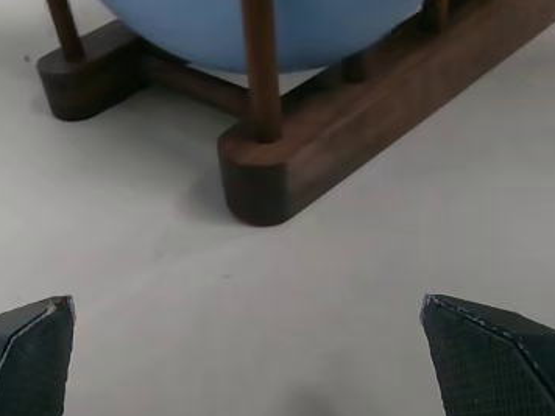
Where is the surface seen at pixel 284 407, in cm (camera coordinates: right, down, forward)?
(0.1, 4.1, 12.3)

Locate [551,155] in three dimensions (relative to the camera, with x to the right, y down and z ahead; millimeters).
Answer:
(77, -14, 187)

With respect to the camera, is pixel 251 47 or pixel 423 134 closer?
pixel 251 47

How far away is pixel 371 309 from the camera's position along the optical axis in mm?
144

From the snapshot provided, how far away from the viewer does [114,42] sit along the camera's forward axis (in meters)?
0.223

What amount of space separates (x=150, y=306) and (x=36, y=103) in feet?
0.411

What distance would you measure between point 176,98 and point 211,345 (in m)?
0.116

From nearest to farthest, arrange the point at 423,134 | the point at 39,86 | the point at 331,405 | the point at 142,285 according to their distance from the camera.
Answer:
the point at 331,405 < the point at 142,285 < the point at 423,134 < the point at 39,86

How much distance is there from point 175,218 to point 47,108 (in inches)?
3.61

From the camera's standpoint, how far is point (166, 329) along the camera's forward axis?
0.465ft

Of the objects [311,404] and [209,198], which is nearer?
[311,404]

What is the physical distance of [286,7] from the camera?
151 mm

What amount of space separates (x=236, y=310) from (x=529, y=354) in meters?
0.080

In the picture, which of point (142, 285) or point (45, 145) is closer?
point (142, 285)

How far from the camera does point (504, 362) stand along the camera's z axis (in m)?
0.081

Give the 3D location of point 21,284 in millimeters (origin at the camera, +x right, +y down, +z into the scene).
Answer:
(-68, 20, 156)

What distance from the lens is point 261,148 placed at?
165mm

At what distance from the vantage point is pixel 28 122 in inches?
8.84

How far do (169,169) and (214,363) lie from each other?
79mm

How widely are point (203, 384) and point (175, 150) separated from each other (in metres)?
0.094

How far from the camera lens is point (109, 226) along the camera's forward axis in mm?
173

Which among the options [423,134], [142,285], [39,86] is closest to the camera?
[142,285]

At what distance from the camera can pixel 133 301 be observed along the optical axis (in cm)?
15.0
